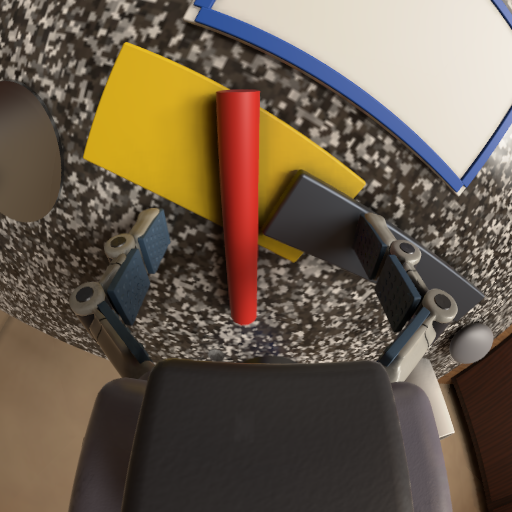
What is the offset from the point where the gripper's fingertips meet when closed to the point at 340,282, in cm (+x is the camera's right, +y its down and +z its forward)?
(5.5, 3.4, 4.1)

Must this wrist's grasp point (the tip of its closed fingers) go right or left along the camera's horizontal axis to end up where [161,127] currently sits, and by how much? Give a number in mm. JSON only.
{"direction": "left", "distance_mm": 49}

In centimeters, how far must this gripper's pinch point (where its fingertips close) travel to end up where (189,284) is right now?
7.4

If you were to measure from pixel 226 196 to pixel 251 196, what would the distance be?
1.1cm

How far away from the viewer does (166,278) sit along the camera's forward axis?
176 millimetres

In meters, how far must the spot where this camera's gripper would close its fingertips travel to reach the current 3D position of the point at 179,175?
0.051

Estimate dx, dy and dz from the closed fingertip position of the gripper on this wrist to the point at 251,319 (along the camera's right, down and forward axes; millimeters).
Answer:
(-7, 58, 35)

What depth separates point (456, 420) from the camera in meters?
2.157

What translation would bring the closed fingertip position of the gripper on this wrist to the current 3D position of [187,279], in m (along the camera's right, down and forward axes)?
(-0.051, 0.032, 0.038)

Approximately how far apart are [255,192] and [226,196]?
0.044 ft

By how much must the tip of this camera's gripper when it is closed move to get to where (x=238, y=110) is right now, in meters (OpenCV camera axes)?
(-0.011, -0.040, -0.048)

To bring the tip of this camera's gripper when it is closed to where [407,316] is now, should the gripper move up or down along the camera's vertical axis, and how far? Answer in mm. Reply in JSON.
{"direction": "down", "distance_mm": 40}

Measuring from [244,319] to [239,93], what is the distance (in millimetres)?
133

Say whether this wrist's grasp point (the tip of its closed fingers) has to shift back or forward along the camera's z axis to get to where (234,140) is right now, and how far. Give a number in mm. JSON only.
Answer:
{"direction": "back", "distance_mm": 40}

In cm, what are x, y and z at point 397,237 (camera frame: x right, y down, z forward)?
(8.3, -1.1, 14.0)

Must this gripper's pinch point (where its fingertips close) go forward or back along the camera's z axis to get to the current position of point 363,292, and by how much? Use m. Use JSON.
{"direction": "forward", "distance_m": 0.048}

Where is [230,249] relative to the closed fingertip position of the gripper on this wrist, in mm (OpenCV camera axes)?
(-17, 13, -3)

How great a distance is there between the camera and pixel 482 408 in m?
1.863

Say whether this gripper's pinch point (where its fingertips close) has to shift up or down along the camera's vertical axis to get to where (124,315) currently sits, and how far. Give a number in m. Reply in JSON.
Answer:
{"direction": "down", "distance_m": 0.040}

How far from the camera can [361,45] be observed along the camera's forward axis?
8.4 centimetres
